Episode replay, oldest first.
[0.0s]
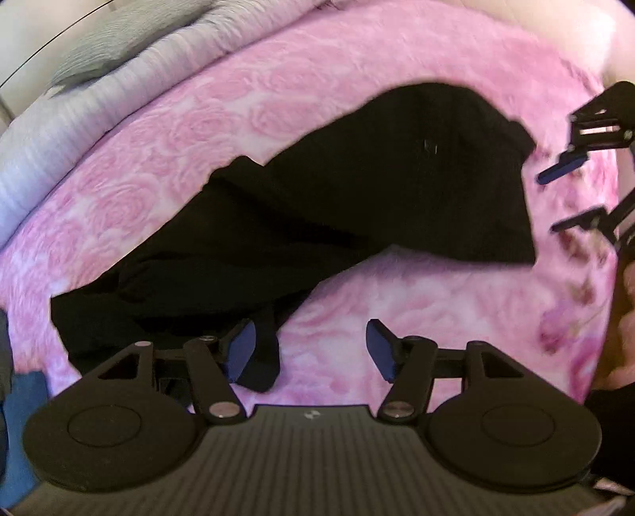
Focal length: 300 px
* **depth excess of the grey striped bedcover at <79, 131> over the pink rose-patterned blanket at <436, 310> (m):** 0.155
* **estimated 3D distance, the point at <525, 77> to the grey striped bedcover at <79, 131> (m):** 0.962
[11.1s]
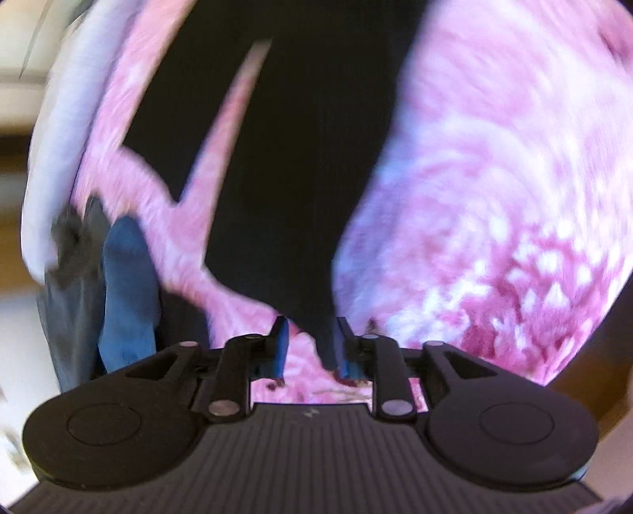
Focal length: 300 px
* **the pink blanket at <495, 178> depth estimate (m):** 0.196
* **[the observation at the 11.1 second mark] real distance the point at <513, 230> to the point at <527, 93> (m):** 0.119
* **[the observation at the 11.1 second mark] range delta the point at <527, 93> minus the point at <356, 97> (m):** -0.074
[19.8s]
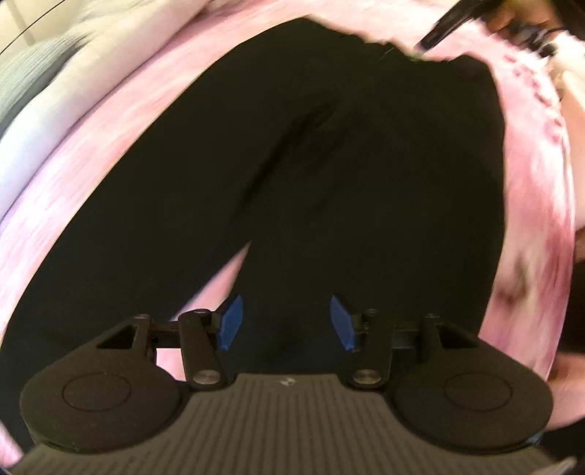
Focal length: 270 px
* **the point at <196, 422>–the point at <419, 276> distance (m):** 0.241
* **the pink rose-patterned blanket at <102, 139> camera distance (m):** 0.359
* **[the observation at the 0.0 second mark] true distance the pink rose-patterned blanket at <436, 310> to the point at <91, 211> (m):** 0.499
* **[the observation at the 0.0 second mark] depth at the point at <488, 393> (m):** 0.060
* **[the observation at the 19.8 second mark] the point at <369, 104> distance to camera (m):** 0.315
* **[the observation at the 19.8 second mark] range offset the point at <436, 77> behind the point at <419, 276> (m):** 0.092
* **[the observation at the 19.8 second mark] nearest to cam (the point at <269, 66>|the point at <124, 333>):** point at <124, 333>
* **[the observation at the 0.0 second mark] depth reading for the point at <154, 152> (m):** 0.418
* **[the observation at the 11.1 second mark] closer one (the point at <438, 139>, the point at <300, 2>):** point at <438, 139>
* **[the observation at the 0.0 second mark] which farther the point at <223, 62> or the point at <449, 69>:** point at <223, 62>
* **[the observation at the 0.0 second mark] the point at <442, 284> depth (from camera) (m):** 0.262
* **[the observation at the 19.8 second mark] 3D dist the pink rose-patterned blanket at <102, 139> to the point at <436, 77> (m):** 0.550
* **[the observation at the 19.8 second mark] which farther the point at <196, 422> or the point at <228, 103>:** point at <228, 103>
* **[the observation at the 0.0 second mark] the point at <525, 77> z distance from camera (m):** 0.454
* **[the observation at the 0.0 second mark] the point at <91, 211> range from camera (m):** 0.379
